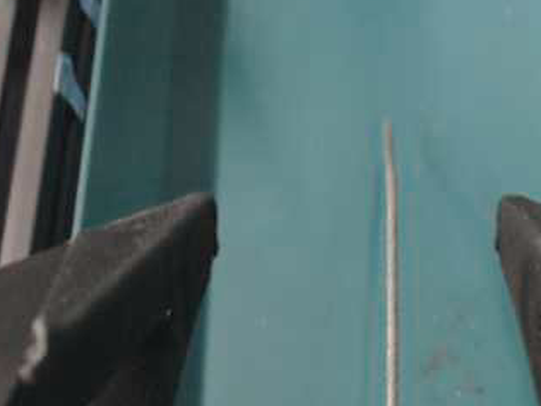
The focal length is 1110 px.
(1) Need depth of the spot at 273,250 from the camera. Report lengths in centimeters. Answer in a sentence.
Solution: I'd estimate 26.5cm.
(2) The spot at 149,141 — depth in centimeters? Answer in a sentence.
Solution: I'd estimate 28.5cm.
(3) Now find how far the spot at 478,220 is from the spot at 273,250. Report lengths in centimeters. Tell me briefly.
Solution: ~4.9cm
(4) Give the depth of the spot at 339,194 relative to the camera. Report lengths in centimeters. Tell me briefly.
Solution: Around 26.8cm.
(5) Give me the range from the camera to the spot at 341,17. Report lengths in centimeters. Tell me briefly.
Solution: Close to 29.0cm.
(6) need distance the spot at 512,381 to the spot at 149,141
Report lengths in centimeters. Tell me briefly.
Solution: 10.9cm
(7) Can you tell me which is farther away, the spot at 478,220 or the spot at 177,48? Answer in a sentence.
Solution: The spot at 177,48 is more distant.
